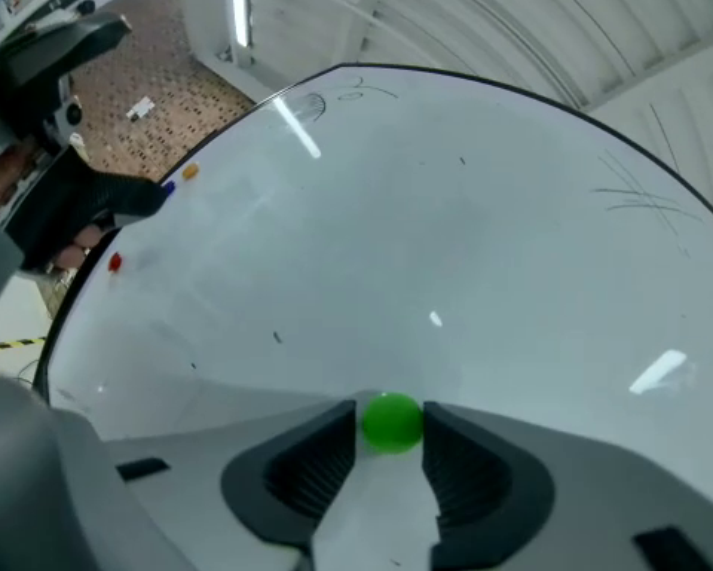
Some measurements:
Depth to pixel [312, 284], please. Give it in inches.
6 in

What distance separates pixel [464, 122] from the camera? Give it in inches.
8 in

is the small green magnet at [391, 420] closer than 10 in to the camera
yes

Camera-to-pixel [291, 284] range? Give it in inches.
6 in

How far away from the viewer does pixel [581, 165] sit? Give it in inches.
6 in

